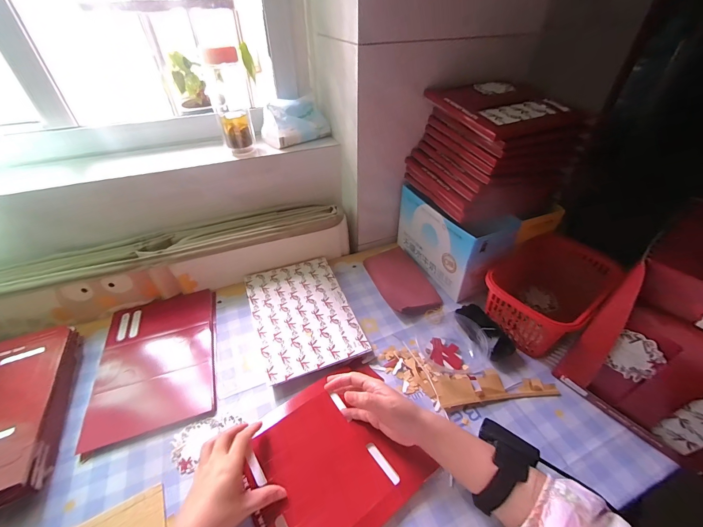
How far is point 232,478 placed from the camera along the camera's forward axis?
1.144 feet

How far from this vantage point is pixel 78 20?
639 millimetres

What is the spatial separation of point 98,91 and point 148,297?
0.482 meters

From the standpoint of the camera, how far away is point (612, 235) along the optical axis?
1.170 meters

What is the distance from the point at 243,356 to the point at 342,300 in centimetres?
20.2

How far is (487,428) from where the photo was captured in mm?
416

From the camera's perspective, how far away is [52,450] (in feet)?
1.359

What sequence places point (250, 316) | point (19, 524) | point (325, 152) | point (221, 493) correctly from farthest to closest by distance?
point (325, 152)
point (250, 316)
point (19, 524)
point (221, 493)

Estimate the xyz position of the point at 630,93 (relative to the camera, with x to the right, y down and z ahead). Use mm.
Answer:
(1180, -717, 1320)

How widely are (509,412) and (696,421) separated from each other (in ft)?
0.657

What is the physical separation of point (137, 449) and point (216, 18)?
3.200ft

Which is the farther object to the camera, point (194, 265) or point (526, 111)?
point (194, 265)

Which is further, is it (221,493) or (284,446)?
(284,446)

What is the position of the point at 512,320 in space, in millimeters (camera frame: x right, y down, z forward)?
(278, 98, 540)

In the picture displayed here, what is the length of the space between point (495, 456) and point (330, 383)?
21.1 cm

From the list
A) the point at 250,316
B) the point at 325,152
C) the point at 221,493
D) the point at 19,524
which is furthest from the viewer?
the point at 325,152

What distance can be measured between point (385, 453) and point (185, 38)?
3.406 feet

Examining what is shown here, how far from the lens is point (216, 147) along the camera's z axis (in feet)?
2.108

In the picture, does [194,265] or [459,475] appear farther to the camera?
[194,265]

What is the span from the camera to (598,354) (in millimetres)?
436

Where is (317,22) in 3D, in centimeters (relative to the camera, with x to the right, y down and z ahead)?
(-6.7, -47.9, 62.2)

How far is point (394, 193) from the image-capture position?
68.3 centimetres

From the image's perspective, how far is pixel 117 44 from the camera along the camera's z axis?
0.713 metres
